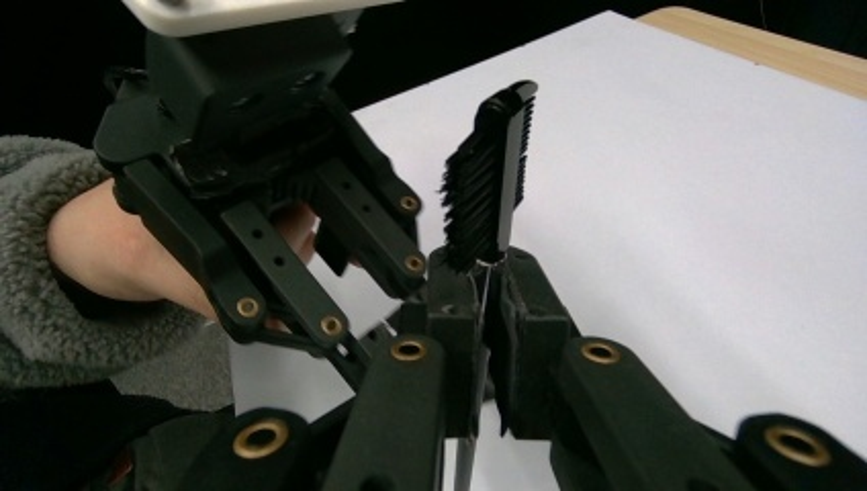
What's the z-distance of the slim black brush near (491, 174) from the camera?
It's 0.082 m away.
